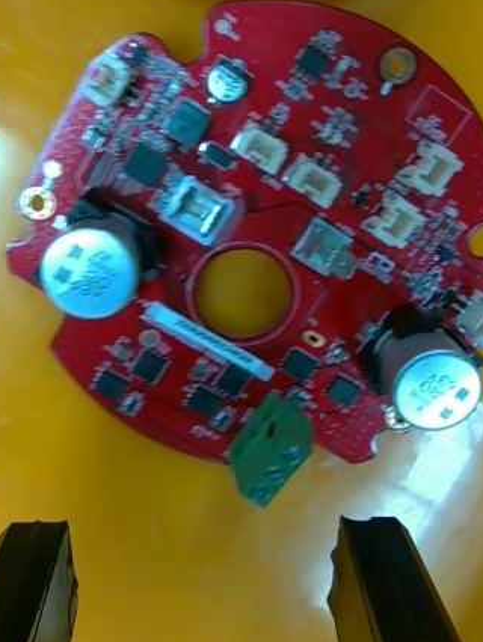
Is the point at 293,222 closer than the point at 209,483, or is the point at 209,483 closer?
the point at 293,222

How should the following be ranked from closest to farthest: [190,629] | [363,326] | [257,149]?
[257,149]
[363,326]
[190,629]

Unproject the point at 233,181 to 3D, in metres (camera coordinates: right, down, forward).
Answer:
(-0.002, -0.025, 0.106)

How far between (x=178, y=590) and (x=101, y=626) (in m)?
0.019

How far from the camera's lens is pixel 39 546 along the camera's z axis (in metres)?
0.096

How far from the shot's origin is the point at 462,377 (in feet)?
0.344

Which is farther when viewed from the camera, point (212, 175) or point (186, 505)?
point (186, 505)

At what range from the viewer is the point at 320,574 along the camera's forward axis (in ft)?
0.465

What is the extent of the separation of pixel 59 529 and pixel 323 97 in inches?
3.37

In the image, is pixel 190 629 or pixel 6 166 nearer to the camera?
pixel 6 166

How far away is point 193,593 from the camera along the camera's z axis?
0.139 metres

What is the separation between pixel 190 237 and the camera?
0.360 feet

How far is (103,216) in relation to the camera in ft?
0.331

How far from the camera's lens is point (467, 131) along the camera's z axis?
0.104 m

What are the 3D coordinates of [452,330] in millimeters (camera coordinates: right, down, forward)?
(41, 2, 117)

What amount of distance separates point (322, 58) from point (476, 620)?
0.133 meters

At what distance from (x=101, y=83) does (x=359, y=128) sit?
0.045 meters

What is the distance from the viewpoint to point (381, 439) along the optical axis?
0.135 m

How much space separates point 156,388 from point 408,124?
7.0 centimetres

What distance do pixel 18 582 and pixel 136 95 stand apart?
0.079 m

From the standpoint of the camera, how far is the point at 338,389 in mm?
122

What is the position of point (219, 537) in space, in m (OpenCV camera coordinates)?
(-0.005, 0.047, 0.136)

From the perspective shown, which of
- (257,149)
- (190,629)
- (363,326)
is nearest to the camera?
(257,149)
